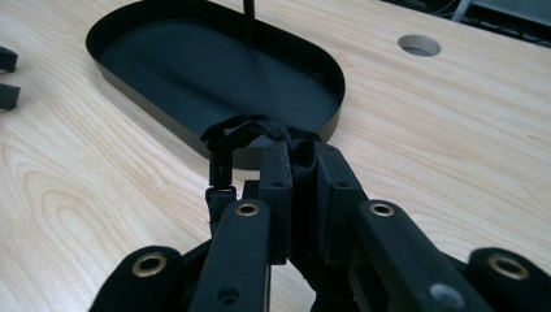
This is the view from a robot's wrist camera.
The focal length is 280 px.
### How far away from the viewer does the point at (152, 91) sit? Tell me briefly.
Approximately 28 cm.

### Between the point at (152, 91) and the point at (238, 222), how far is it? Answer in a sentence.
I get 26 cm.

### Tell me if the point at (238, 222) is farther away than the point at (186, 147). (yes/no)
no

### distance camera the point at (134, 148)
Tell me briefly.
Roughly 24 cm.

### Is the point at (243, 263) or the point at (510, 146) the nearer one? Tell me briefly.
Closer: the point at (243, 263)

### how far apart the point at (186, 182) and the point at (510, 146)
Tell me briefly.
Estimated: 27 cm.

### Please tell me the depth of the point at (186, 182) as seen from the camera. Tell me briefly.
22 cm from the camera.

